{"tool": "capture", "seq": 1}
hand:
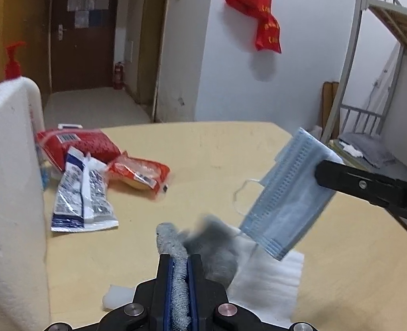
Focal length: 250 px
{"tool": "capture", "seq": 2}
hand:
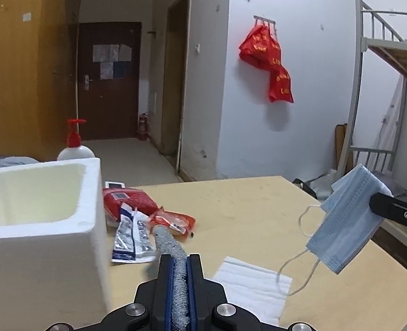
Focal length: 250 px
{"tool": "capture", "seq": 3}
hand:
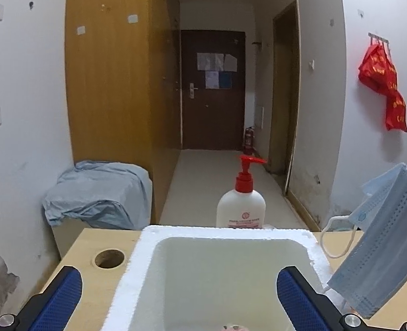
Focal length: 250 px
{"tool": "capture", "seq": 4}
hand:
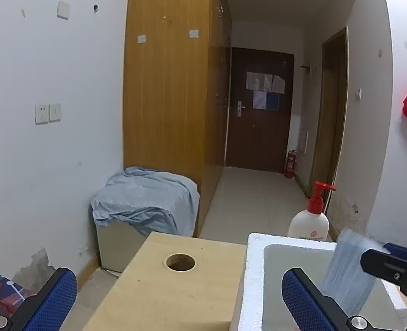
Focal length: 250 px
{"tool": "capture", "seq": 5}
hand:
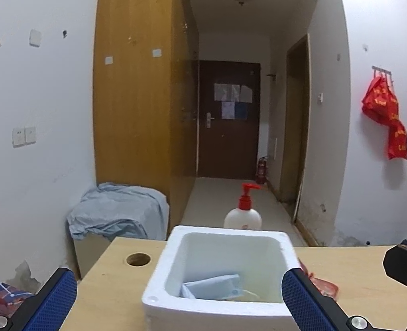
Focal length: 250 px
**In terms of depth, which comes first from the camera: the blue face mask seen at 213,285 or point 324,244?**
blue face mask seen at 213,285

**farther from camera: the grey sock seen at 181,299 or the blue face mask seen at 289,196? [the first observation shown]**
blue face mask

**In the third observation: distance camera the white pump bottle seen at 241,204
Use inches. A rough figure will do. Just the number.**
14

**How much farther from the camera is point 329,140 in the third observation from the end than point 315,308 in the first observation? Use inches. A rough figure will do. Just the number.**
57

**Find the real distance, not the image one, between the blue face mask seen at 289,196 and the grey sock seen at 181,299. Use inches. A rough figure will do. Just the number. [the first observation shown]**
4

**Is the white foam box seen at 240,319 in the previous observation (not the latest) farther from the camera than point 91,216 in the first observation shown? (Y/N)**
N

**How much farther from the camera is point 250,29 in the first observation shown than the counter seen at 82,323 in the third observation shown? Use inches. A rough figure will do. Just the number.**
51

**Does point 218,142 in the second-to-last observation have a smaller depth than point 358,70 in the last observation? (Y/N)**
N

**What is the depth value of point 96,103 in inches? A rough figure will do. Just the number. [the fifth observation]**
66

